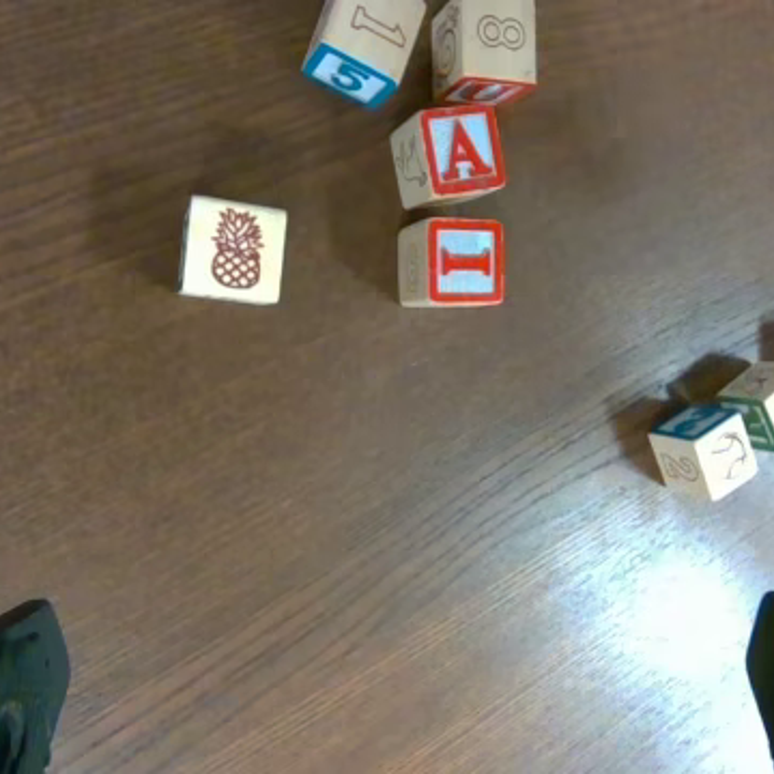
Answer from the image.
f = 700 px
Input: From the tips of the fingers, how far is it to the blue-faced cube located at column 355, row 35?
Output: Close to 0.206 meters.
